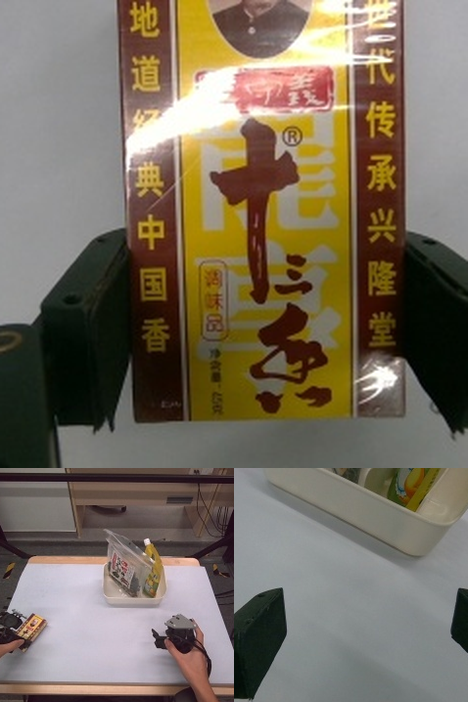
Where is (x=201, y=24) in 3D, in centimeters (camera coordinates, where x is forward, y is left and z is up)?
(7.7, 0.6, 3.8)

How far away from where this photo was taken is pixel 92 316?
63 mm

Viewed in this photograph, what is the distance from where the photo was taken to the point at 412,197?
127mm

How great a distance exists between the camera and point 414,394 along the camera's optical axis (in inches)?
5.05

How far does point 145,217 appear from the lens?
8.0 cm

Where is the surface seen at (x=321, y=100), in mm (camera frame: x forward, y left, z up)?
(79, -16, 25)

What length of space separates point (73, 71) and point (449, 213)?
122 millimetres

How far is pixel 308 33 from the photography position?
7.8 cm

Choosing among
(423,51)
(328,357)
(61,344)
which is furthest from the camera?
(423,51)

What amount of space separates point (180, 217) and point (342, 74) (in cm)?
4.0

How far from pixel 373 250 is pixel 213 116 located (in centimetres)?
3.9

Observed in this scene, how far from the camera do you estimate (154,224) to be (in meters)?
0.08

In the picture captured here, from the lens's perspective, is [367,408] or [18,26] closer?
[367,408]

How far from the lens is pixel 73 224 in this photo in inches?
5.10

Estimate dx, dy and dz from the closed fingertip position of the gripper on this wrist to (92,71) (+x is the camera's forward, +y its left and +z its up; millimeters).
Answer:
(15, 49, 58)

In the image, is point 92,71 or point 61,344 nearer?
point 61,344

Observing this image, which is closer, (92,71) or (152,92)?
(152,92)

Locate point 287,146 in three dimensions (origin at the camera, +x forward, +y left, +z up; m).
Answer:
(0.079, -0.010, 0.016)

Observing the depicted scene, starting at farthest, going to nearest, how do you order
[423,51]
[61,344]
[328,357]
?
[423,51] > [328,357] > [61,344]

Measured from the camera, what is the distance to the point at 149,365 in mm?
82

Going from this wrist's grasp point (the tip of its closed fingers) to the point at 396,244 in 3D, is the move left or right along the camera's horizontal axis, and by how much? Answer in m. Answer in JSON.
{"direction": "right", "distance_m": 0.026}

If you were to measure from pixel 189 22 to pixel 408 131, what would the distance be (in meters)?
0.08

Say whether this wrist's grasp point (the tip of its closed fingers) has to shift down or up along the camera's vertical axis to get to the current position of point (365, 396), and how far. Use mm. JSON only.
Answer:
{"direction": "down", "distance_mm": 25}

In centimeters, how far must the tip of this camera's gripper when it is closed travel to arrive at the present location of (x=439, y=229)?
5.8

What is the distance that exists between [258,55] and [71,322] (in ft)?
0.18

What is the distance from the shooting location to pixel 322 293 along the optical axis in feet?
0.27
